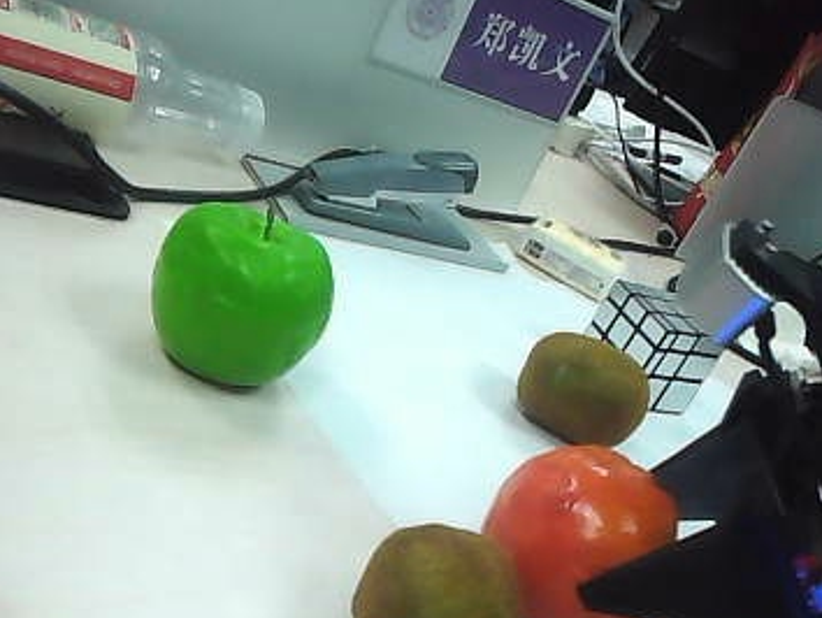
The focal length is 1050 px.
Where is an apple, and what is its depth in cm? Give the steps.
Pixel: (242, 279)
Opposite edges: (157, 265), (321, 330)
Size in pixels = sqrt((321 - 157)^2 + (330 - 265)^2) = 176 px
Physical size: about 7.5 cm
Depth = focal length * physical size / size in pixels = 1050 * 7.5 / 176 = 44.7 cm
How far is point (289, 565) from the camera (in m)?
0.397
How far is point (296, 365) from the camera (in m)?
0.521
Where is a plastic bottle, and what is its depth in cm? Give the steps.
Pixel: (107, 77)
Opposite edges: (70, 121), (119, 23)
Size in pixels = sqrt((119 - 70)^2 + (121 - 23)^2) = 110 px
Physical size: about 6.3 cm
Depth = focal length * physical size / size in pixels = 1050 * 6.3 / 110 = 60.1 cm
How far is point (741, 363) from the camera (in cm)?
83.1
